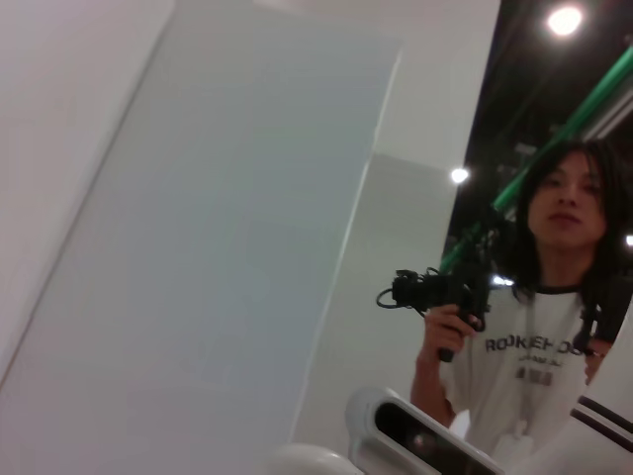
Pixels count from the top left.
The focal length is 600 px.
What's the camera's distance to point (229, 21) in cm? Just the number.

100.3

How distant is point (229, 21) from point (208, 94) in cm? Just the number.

14.6

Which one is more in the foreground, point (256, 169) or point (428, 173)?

point (256, 169)

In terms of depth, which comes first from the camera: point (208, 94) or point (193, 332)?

point (193, 332)

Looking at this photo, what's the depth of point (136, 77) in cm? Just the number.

92.7

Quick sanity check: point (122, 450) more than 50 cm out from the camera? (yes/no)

yes

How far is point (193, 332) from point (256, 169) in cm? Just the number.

26.4

